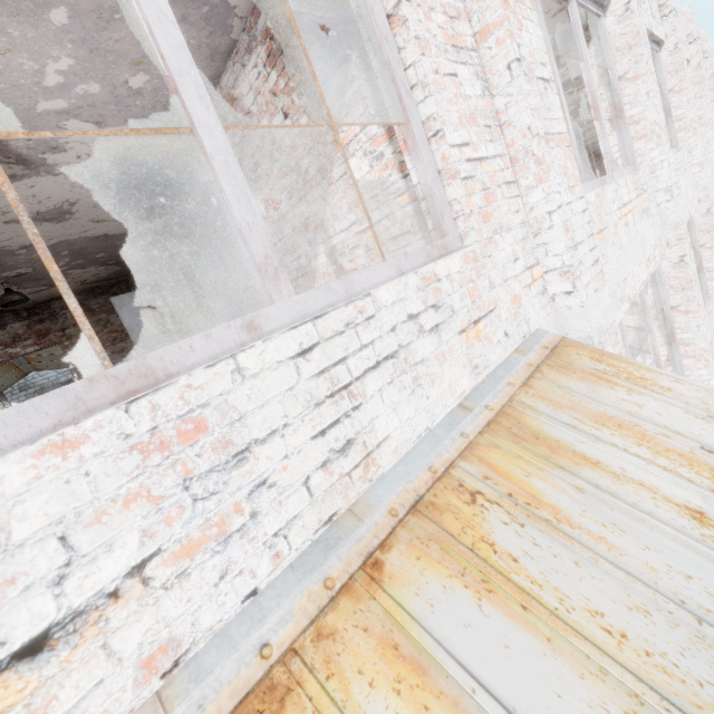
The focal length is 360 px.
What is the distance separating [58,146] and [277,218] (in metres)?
2.31

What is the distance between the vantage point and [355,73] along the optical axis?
263 centimetres

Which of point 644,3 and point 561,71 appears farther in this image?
point 561,71

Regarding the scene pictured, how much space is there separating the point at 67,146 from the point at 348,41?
3.21 meters

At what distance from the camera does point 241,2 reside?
9.63 ft

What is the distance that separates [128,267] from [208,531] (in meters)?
9.61

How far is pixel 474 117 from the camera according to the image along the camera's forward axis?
7.23 feet

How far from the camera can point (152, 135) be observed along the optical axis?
4.14 metres

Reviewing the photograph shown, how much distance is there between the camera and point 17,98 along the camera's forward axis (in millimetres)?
2959

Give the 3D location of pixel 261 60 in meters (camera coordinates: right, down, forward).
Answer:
(-0.86, -2.66, 3.20)

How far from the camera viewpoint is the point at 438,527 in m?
1.27

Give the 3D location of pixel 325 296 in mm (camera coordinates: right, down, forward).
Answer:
(-134, -256, 1501)

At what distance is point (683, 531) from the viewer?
126 cm

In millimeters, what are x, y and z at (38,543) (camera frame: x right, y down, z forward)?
(-714, 419, 800)

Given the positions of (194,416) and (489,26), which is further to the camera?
(489,26)

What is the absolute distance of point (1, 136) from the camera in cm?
328

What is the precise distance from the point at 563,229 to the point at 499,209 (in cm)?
50

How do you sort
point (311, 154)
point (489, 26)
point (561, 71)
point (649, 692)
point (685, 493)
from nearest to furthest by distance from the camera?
1. point (649, 692)
2. point (685, 493)
3. point (489, 26)
4. point (311, 154)
5. point (561, 71)

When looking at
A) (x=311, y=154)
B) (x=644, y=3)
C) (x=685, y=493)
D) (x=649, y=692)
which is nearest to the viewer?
(x=649, y=692)

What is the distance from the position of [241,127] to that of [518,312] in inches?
136

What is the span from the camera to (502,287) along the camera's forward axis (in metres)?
2.21

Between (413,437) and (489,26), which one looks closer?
(413,437)

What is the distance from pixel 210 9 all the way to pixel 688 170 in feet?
32.2
